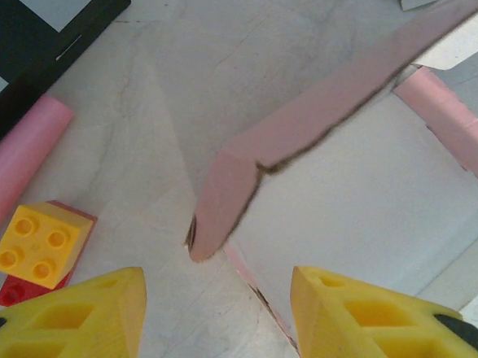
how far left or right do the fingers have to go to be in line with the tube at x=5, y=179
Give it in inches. Left by 4.8 inches
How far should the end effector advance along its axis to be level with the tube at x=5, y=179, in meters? 0.092 meters
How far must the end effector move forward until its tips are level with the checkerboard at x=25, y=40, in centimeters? 12.1 centimeters
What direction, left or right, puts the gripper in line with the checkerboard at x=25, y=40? Left
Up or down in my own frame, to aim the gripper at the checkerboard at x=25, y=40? Up
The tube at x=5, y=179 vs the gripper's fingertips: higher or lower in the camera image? Higher
